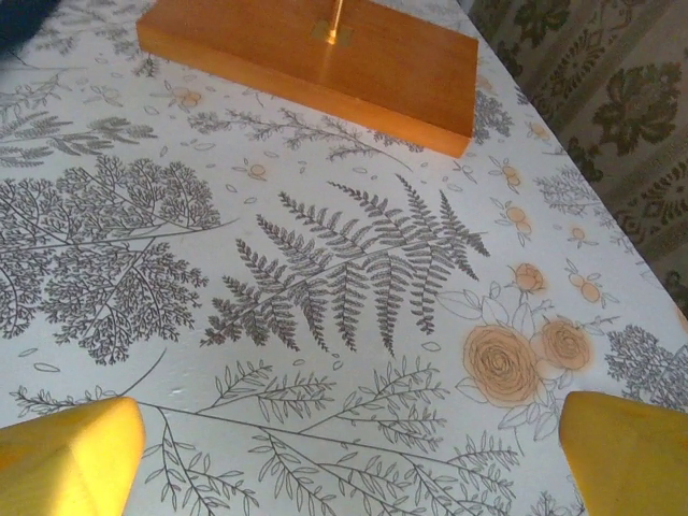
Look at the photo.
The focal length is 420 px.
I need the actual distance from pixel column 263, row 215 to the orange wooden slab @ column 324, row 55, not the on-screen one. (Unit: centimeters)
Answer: 12.4
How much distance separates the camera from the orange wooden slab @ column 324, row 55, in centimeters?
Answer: 26.8
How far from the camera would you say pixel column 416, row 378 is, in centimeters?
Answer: 18.7
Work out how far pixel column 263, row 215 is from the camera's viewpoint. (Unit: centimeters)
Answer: 21.4
